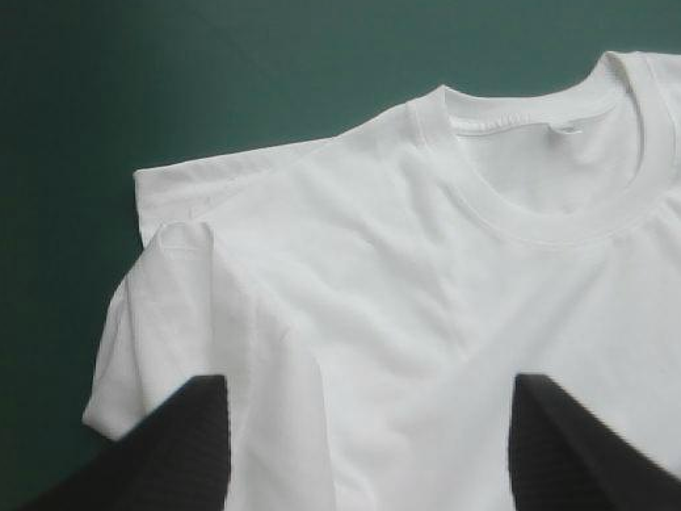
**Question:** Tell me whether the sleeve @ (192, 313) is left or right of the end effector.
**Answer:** left

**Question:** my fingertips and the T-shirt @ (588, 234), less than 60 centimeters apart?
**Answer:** yes

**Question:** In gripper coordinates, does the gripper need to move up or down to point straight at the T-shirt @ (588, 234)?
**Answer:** down

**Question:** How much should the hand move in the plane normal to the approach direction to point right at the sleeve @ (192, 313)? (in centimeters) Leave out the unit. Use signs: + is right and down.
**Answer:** (-9.3, 8.1)

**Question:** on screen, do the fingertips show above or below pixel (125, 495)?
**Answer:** above

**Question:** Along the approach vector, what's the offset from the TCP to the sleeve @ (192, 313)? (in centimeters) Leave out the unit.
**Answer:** 20.7

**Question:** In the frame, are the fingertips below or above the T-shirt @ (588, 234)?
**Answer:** below

